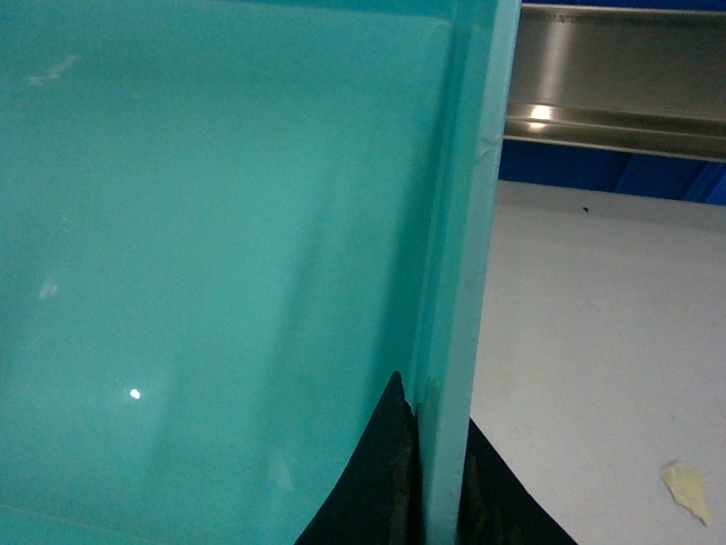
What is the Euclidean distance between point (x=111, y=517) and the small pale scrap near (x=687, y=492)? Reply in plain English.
Roughly 0.330 m.
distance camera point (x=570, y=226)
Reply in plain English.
It's 0.429 m away.
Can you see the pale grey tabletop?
yes
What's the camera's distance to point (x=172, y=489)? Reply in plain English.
That's 0.165 m.
